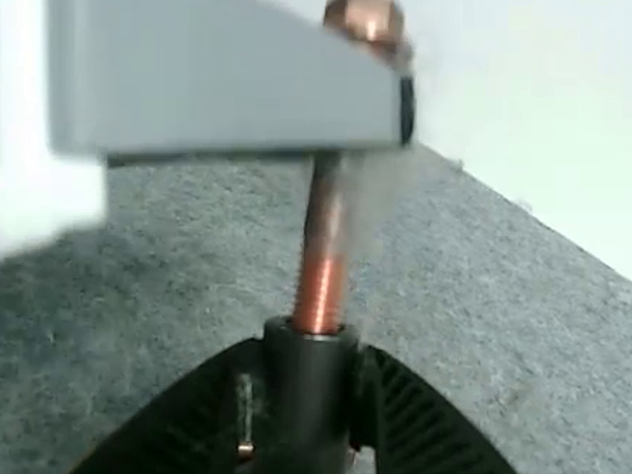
The depth of the sleeve at 301,411 minus the depth of the spot at 126,86 comes out to 5.0 centimeters.
Between the sleeve at 301,411 and the spot at 413,25, the distance is 44.7 centimeters.
Measured from the camera, the spot at 370,27 is 12.0 centimeters away.
The estimated distance from the spot at 370,27 to the spot at 529,302 is 30.4 centimeters.
The camera sees the spot at 529,302 at a depth of 38.8 centimeters.
The depth of the spot at 357,73 is 10.5 centimeters.
In the real scene, the spot at 357,73 and the spot at 427,424 are separated by 5.8 centimeters, point to point.
